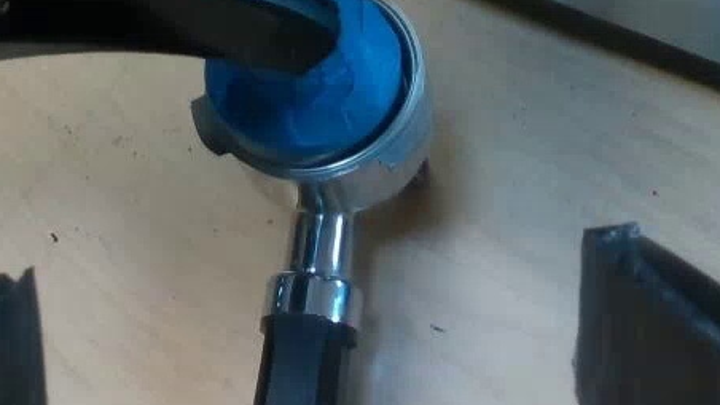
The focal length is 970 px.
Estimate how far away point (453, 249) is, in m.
0.29
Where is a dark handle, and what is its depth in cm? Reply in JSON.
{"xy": [303, 367], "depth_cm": 24.5}
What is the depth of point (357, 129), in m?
0.23
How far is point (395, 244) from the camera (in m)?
0.29
